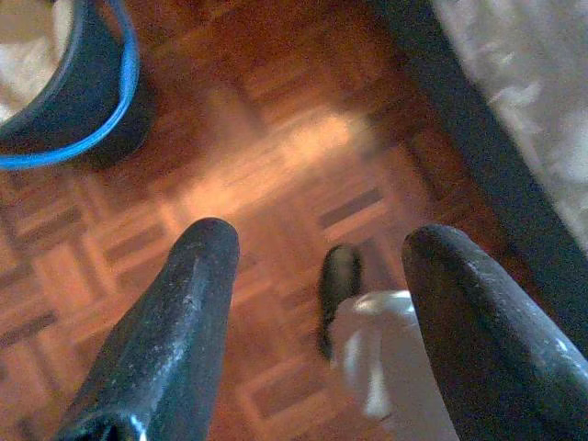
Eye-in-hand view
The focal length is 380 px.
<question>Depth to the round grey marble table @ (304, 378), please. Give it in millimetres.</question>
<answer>This image doesn't seem to have a round grey marble table in it.</answer>
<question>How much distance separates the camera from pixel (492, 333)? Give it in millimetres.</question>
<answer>63 millimetres.</answer>
